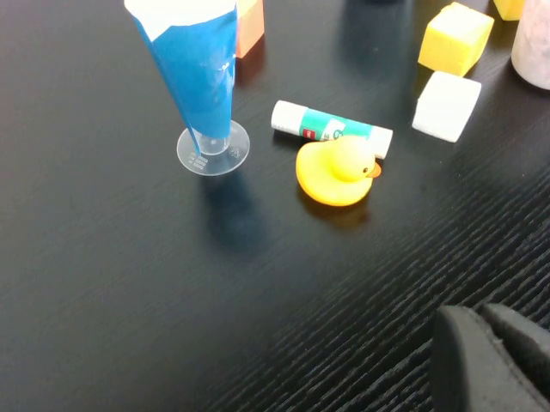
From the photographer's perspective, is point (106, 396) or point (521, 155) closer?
point (106, 396)

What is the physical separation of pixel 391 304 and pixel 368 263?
2.9 centimetres

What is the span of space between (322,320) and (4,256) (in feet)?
0.672

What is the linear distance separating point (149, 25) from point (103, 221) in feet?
0.459

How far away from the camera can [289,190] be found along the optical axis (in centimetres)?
35.4

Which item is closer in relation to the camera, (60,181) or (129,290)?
(129,290)

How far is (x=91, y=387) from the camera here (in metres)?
0.285

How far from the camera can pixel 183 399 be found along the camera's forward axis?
28.0cm

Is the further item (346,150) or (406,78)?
(406,78)

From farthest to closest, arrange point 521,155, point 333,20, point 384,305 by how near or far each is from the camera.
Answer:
point 333,20 > point 521,155 > point 384,305

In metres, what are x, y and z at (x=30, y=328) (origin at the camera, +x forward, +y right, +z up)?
(0.306, -0.143, -0.068)

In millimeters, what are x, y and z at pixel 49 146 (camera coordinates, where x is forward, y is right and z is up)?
(385, -166, 48)

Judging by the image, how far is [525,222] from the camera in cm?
33.2

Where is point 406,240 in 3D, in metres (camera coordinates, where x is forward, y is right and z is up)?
(0.328, 0.081, -0.019)

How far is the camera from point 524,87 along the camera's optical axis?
1.305 feet

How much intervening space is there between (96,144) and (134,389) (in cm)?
18.5

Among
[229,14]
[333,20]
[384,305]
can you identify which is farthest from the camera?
[333,20]

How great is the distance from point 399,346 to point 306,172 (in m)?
0.122

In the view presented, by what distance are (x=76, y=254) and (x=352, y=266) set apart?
17.3 cm

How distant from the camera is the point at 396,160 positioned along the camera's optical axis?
0.364 metres

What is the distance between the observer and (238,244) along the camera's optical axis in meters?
0.332

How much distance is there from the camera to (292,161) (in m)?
0.368

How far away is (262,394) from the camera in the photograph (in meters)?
0.280
